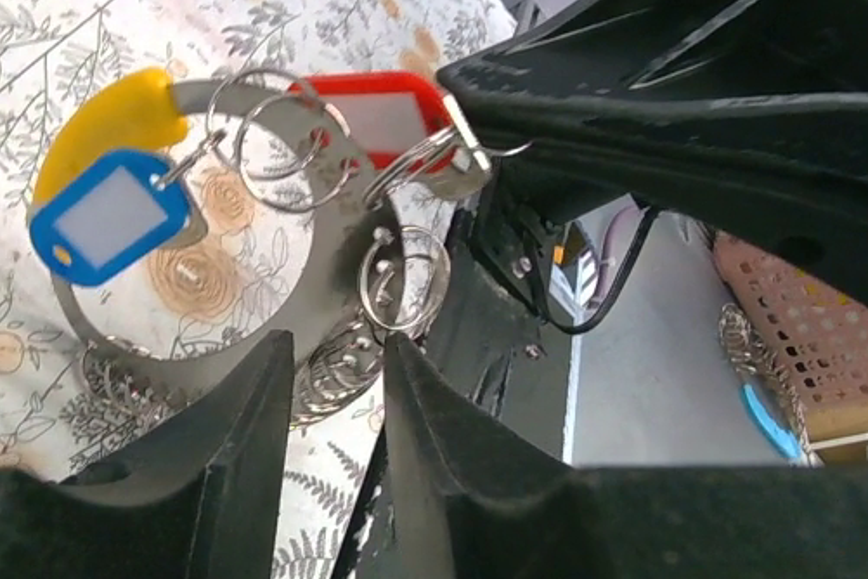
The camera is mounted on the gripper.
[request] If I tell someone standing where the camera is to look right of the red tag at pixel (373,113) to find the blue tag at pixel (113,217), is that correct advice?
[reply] no
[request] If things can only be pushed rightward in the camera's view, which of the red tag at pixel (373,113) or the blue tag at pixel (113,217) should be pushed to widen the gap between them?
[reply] the red tag
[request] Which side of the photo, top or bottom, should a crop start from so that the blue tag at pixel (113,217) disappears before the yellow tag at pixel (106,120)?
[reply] bottom
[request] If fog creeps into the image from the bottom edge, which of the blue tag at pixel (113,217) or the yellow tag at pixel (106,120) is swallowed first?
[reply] the blue tag
